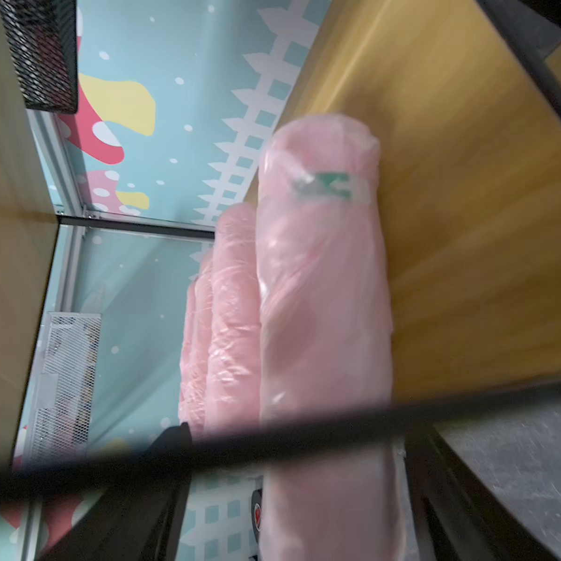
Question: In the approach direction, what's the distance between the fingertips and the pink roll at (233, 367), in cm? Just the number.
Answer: 5.5

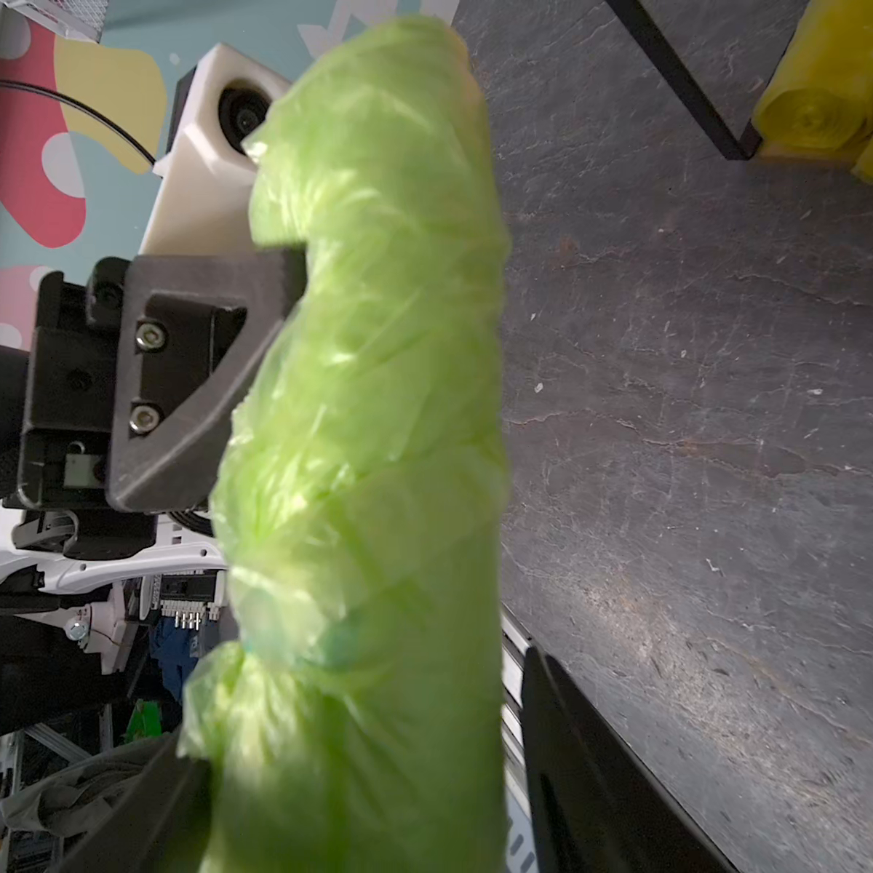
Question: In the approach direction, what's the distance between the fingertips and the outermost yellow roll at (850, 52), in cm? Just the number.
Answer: 21.1

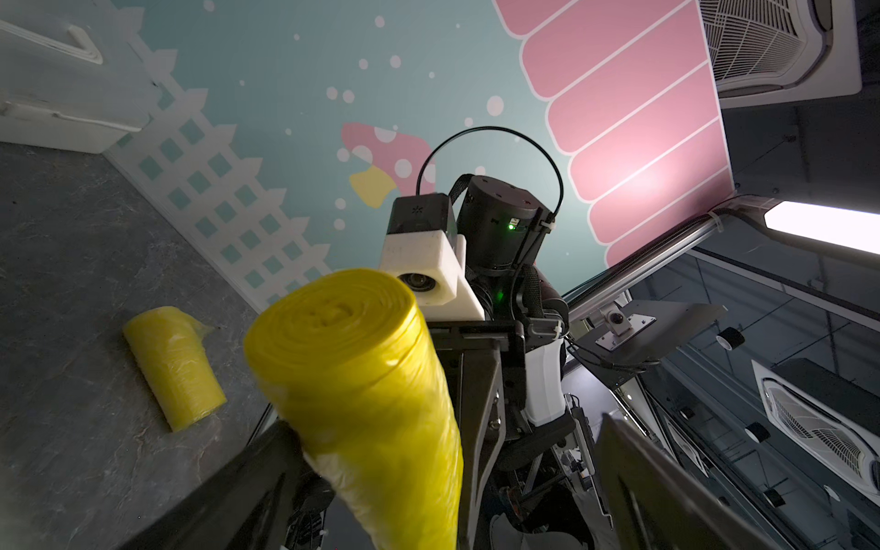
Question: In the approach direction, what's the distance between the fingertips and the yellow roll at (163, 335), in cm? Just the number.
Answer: 20.5

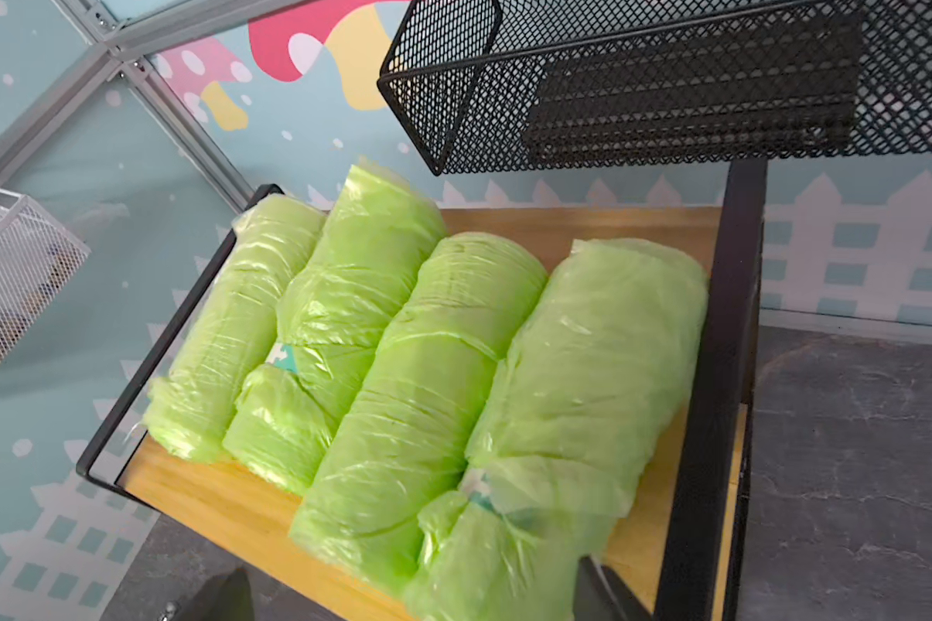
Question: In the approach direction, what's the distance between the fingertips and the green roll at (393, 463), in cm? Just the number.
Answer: 7.0

